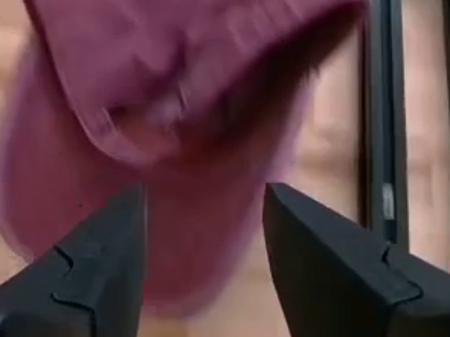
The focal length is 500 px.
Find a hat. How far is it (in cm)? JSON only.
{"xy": [163, 102], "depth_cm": 28.0}
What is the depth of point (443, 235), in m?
0.274
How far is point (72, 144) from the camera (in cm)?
27.4
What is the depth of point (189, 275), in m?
0.239
